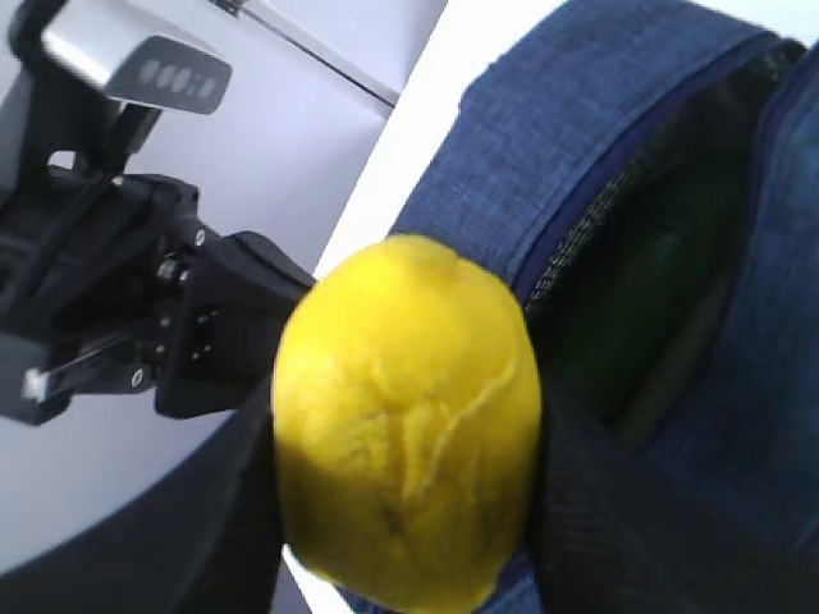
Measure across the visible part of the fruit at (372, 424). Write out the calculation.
Actual size: about 4.2 cm
Edges: (274, 424), (540, 424)
Size in the image = 540 - 274 = 266 px
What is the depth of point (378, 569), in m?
0.09
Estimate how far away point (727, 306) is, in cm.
15.4
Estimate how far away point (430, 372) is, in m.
0.09
